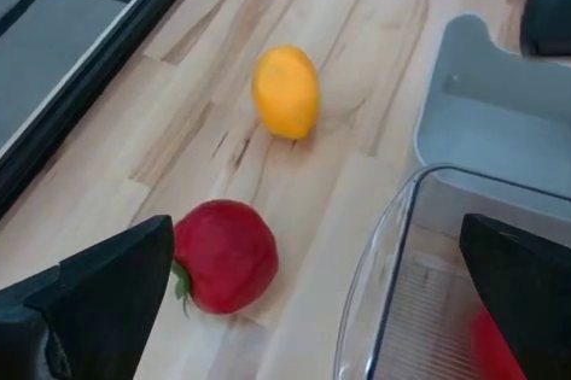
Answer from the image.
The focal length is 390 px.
**Question:** keeping the gripper still, which horizontal direction in the frame should the red toy tomato @ (x=225, y=266) go to line up with it?
**Answer:** Right

**Question:** camera frame: the location of the orange fruit @ (x=284, y=85) relative to the red toy tomato @ (x=225, y=266), as left/right, up/down, forward/back distances? Give it in centimeters.
**Answer:** Right: 3.3 cm, up: 11.5 cm, forward: 6.9 cm

